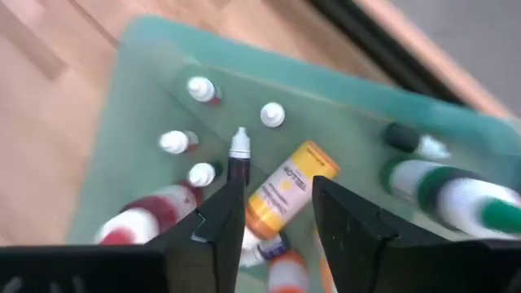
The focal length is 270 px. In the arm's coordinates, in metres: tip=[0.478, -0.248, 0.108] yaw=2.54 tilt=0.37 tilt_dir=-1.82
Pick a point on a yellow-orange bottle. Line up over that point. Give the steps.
Yellow-orange bottle: at (281, 196)
Spot straight below the gripper: (290, 169)
Gap right in the picture ≈ -0.006 m
Gap up in the picture ≈ -0.020 m
Picture right, in the arm's axes = (cos(yaw), sin(yaw)) = (cos(2.54), sin(2.54)) = (-0.824, 0.566)
Picture up, in the arm's axes = (-sin(yaw), cos(yaw)) = (-0.566, -0.824)
Move = gap right × picture right + gap up × picture up = -0.006 × (-0.824, 0.566) + (-0.020) × (-0.566, -0.824) = (0.016, 0.013) m
New position = tip + move = (0.478, -0.248) + (0.016, 0.013) = (0.494, -0.235) m
Distance to move = √(0.016² + 0.013²) = 0.021 m
Lined up to begin with (within 0.02 m)? 0.021 ≥ 0.02, so no
